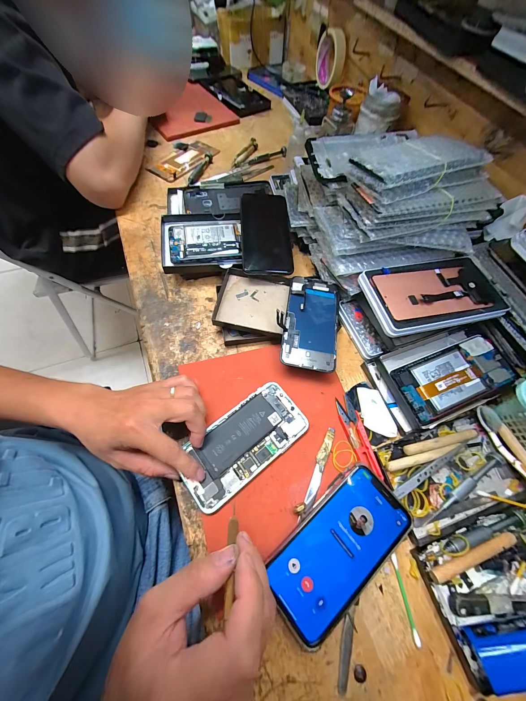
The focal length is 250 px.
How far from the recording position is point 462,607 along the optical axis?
0.24 metres

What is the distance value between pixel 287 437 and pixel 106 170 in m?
0.47

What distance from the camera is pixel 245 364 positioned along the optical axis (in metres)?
0.33

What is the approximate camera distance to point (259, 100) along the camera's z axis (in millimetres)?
585

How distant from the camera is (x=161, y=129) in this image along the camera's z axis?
54.9cm

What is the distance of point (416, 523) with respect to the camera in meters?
0.27

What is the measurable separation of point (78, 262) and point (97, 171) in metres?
0.31

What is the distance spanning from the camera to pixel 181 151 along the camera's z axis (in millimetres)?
516

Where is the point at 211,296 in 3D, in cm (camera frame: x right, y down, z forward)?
(-8.0, -8.4, 38.7)

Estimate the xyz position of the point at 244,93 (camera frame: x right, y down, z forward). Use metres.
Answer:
(-0.045, -0.637, 0.620)

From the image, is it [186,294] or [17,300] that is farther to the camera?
[17,300]

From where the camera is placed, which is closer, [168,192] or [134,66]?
[168,192]

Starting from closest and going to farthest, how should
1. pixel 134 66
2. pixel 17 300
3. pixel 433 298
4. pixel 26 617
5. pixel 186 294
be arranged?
pixel 26 617
pixel 433 298
pixel 186 294
pixel 134 66
pixel 17 300

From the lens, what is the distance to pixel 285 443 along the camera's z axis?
29.2cm

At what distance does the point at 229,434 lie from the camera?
29.0 cm

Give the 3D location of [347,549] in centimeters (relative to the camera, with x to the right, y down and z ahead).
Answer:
(8.1, 19.2, 24.1)

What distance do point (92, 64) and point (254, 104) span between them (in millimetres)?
337

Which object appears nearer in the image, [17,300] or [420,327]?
[420,327]

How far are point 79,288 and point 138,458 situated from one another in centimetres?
62.2

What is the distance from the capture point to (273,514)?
26.4 cm

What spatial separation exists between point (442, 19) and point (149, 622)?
27.87 inches

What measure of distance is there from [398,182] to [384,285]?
4.39 inches

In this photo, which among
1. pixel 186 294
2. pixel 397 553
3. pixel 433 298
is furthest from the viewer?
pixel 186 294
